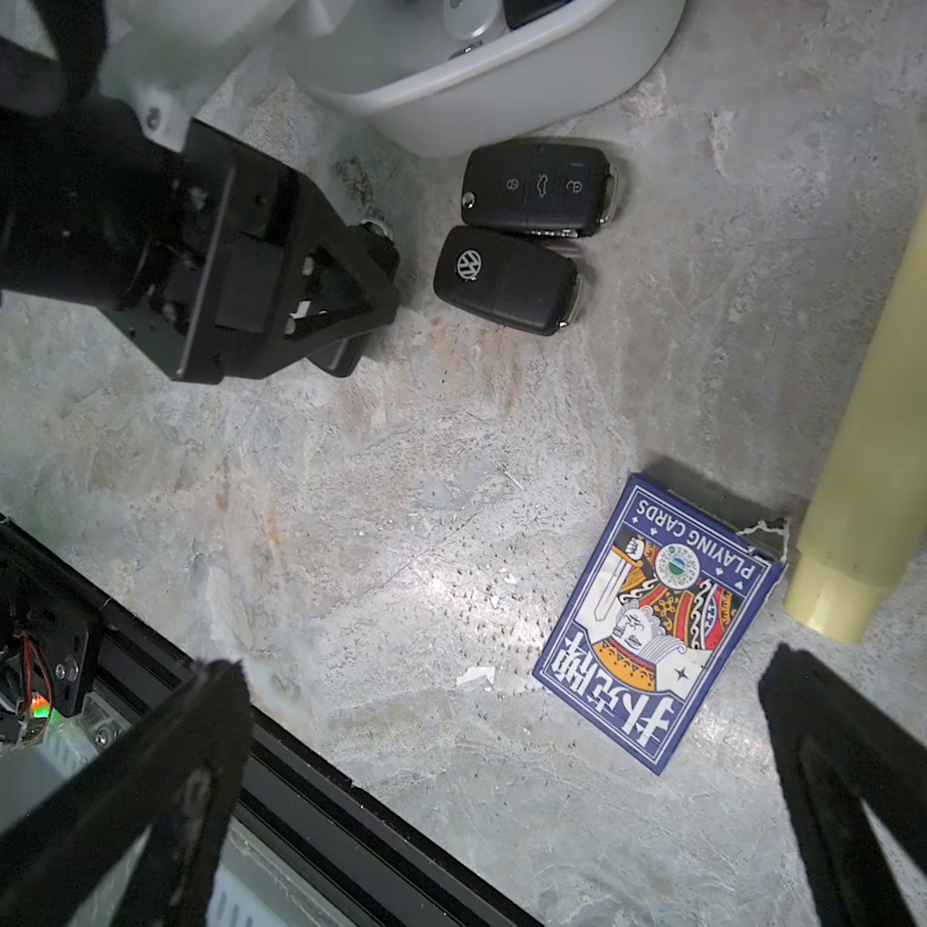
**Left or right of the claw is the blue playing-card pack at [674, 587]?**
Right.

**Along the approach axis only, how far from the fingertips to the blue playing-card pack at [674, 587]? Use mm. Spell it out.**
Ninety-one millimetres.

